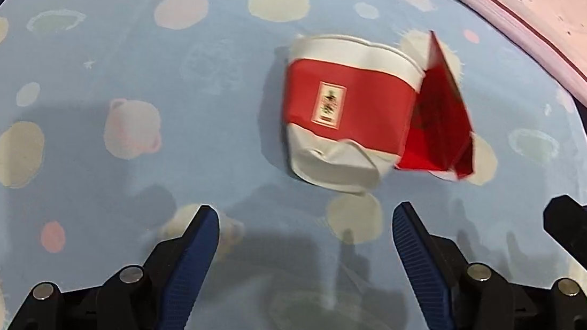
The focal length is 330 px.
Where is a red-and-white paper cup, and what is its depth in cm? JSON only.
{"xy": [351, 91], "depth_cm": 19.2}
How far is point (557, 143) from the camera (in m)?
0.25
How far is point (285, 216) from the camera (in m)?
0.17
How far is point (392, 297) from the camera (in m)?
0.16
